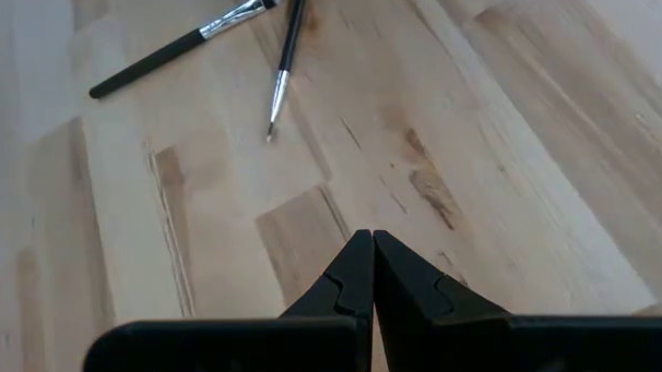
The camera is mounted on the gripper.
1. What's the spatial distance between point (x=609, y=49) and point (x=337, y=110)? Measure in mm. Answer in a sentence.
Taking depth into account, point (x=609, y=49) and point (x=337, y=110) are 125 millimeters apart.
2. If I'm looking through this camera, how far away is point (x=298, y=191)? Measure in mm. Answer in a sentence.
Seen from the camera, point (x=298, y=191) lies at a depth of 173 millimeters.
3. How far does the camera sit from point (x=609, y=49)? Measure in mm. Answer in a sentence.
Point (x=609, y=49) lies at roughly 151 millimeters from the camera.
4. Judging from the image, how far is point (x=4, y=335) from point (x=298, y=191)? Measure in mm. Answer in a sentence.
The vector from point (x=4, y=335) to point (x=298, y=191) has a length of 181 millimeters.
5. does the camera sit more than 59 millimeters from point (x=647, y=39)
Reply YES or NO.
YES
